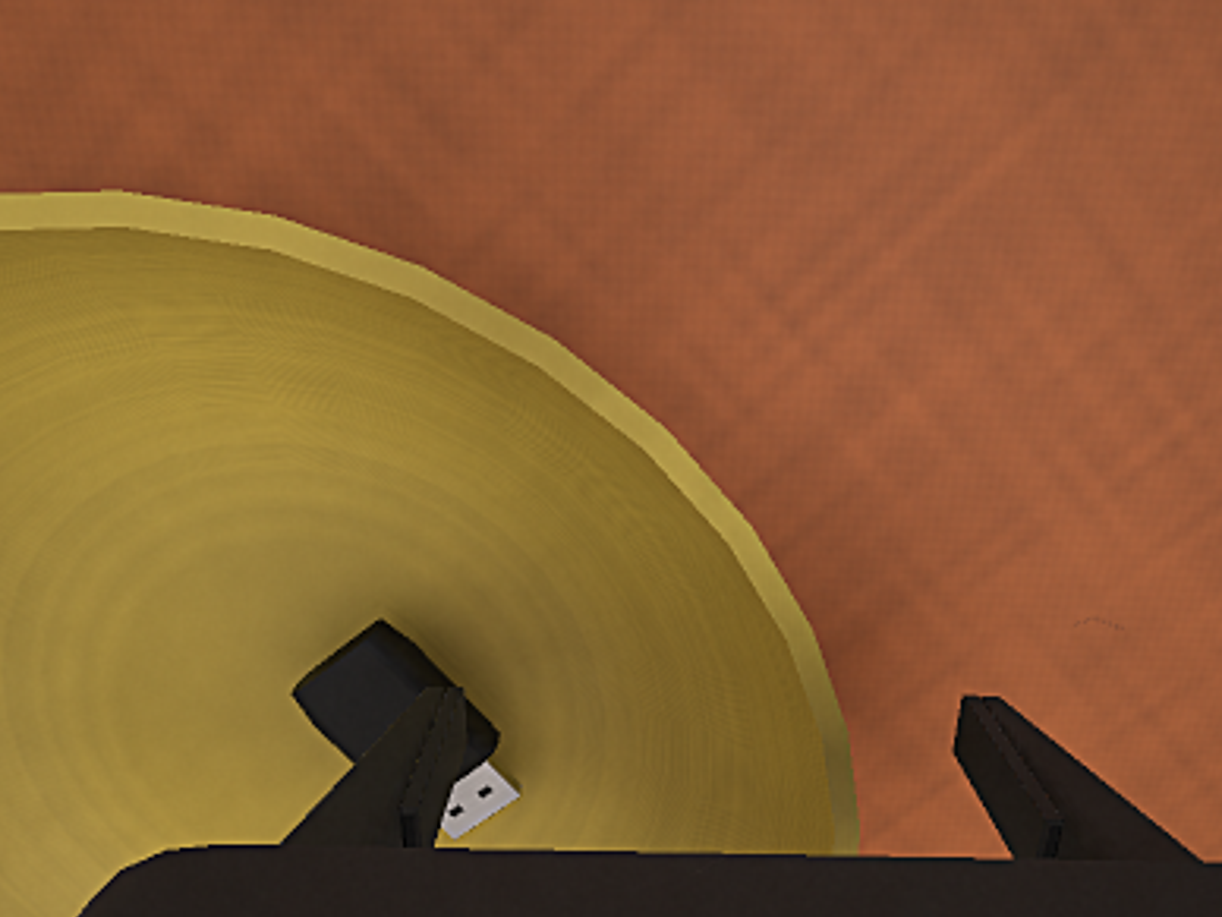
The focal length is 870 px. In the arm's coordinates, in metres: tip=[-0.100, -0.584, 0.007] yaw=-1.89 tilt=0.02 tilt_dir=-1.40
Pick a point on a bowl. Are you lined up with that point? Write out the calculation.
Bowl: pixel (108, 603)
Spot straight below the gripper: (705, 689)
Offset right in the picture ≈ -0.090 m
Offset up in the picture ≈ 0.006 m
Picture right, in the arm's axes = (cos(yaw), sin(yaw)) = (cos(-1.89), sin(-1.89)) = (-0.314, -0.949)
Picture up, in the arm's axes = (-sin(yaw), cos(yaw)) = (0.949, -0.314)
Move = offset right · picture right + offset up · picture up = -0.090 · (-0.314, -0.949) + 0.006 · (0.949, -0.314) = (0.034, 0.084) m
New position = tip + move = (-0.100, -0.584) + (0.034, 0.084) = (-0.066, -0.500) m
Distance to move = √(0.034² + 0.084²) = 0.091 m
Lined up (within 0.02 m)? 0.091 ≥ 0.02, so no
